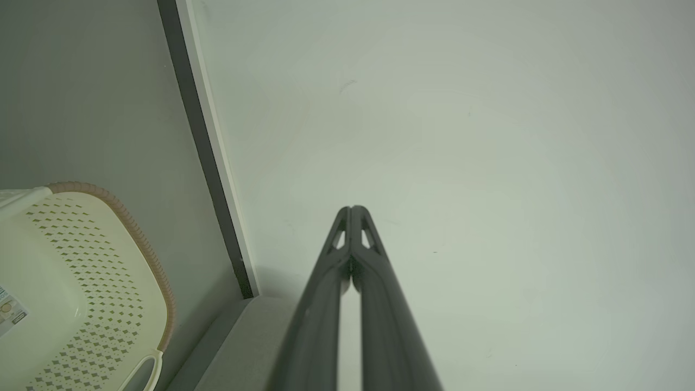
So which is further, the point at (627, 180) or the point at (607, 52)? the point at (627, 180)
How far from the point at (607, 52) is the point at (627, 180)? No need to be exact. roughly 0.16 metres
